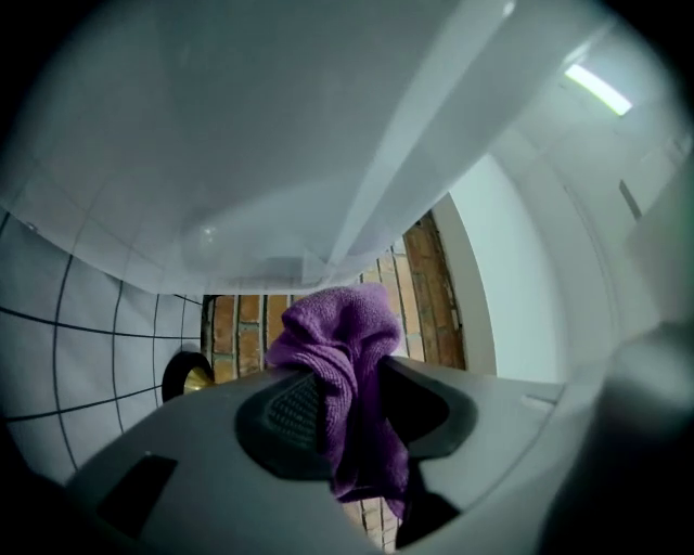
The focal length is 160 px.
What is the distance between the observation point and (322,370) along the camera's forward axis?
0.247 ft

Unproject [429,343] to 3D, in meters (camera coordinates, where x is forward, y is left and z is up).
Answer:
(0.436, -0.236, -0.199)

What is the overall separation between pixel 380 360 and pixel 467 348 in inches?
20.00

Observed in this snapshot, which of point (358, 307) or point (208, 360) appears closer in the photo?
point (358, 307)

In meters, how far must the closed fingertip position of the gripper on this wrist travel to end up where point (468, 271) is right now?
0.48

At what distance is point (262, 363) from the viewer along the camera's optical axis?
0.30m

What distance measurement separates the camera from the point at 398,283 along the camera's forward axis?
46.8 centimetres

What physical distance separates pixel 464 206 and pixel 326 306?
647 millimetres

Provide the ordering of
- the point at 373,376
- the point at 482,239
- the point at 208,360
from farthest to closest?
the point at 482,239
the point at 208,360
the point at 373,376

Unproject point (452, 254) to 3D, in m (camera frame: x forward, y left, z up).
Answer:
(0.493, -0.343, 0.073)

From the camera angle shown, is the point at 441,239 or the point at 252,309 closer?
the point at 252,309

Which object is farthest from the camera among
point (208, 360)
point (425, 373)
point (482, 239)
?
point (482, 239)

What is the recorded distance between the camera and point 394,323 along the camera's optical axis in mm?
95

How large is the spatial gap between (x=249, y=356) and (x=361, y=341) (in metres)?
0.32

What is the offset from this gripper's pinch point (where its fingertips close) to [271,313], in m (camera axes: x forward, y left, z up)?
(0.226, 0.180, -0.030)

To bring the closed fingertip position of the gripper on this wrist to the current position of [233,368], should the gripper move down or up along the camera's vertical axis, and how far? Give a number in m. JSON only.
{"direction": "down", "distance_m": 0.140}

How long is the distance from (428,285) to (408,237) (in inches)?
6.94

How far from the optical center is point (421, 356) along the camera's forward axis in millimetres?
414

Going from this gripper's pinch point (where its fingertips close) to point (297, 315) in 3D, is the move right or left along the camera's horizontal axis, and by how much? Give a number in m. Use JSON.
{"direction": "left", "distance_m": 0.036}

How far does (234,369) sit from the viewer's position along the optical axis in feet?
0.90

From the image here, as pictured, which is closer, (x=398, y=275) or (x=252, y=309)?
(x=252, y=309)

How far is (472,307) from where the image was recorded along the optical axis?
41.8 centimetres

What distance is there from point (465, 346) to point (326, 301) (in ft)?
1.80

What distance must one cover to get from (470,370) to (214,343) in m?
0.68

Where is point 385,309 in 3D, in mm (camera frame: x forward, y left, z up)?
(97, -21, -20)

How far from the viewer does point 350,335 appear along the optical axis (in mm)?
90

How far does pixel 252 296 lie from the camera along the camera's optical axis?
0.33m
